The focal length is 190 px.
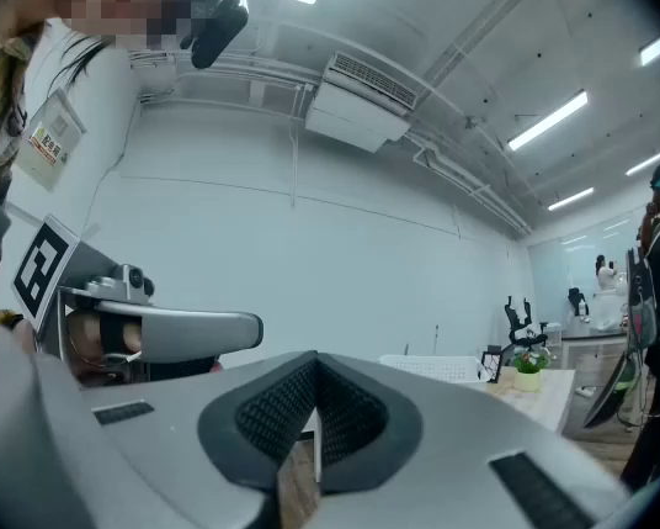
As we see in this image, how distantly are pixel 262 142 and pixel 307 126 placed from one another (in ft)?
1.572

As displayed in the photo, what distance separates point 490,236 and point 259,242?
172.97 inches

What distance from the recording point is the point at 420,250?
7.022 feet

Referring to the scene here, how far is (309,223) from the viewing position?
5.262 ft

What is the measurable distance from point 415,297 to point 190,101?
3302 mm

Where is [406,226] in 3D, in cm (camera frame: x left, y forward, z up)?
(-91.9, 210.9, 44.5)

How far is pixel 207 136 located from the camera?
53.16 inches

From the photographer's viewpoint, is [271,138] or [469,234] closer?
[271,138]

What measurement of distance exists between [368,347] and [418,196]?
6.570ft

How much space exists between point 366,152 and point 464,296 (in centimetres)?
244.1

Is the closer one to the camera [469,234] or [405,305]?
[405,305]

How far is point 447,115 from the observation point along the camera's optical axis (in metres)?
2.020

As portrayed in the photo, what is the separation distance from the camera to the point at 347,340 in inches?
61.18

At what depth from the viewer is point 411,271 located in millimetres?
2014

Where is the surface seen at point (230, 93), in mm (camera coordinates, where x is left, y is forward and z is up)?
(1097, 1435, 1924)

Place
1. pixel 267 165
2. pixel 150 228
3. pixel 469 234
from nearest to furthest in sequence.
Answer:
pixel 150 228 → pixel 267 165 → pixel 469 234

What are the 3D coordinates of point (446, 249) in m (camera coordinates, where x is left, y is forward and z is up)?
(-1.634, 2.393, 0.188)

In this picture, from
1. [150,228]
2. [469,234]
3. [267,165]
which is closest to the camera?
[150,228]

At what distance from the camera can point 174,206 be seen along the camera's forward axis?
117.6cm

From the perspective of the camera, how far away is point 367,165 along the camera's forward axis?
203.4cm

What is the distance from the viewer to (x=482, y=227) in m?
3.112

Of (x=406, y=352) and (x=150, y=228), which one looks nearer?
(x=150, y=228)

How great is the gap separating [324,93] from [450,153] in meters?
1.879
